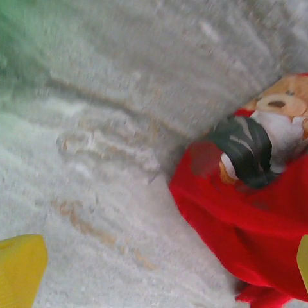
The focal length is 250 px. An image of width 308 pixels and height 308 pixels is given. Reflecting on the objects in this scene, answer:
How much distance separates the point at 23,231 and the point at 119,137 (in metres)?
0.123

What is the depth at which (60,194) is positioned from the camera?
240 millimetres

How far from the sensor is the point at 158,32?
0.286m

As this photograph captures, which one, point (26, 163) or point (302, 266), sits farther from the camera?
point (26, 163)

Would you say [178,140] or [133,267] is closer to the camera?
[133,267]

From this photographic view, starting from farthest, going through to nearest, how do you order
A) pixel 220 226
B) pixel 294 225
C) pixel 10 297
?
1. pixel 220 226
2. pixel 294 225
3. pixel 10 297

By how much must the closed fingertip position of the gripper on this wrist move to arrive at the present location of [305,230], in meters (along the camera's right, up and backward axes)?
(0.087, -0.012, -0.057)

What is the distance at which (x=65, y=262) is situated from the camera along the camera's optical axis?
0.236 metres

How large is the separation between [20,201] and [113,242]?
93 millimetres

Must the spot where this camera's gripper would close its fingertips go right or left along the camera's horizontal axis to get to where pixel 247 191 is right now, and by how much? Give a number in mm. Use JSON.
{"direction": "right", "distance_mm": 72}

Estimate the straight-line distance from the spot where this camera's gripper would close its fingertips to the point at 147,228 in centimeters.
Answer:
17.4

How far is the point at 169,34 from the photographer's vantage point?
0.953 ft

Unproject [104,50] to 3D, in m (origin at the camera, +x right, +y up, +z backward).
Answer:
(-0.052, 0.108, -0.266)

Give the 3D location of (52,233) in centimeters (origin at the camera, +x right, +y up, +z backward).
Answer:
(-9.3, -7.3, -23.5)

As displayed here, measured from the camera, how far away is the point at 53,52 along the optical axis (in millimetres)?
251

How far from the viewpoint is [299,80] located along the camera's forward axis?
293 millimetres

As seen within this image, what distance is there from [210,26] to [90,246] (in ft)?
0.940

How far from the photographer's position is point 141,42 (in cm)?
27.9

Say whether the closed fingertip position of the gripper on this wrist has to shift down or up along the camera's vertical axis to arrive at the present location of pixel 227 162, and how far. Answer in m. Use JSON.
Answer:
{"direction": "up", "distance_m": 0.028}

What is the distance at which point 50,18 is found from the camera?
9.97 inches

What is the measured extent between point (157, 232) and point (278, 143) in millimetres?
151

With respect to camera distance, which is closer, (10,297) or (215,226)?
(10,297)

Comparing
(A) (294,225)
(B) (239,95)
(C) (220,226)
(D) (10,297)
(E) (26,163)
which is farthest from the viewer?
(B) (239,95)

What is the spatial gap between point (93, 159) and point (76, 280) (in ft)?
0.373

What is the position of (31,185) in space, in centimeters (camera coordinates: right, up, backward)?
(-11.1, -2.9, -23.4)

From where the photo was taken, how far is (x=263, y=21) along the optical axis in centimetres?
33.4

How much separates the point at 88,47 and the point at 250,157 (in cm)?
19.5
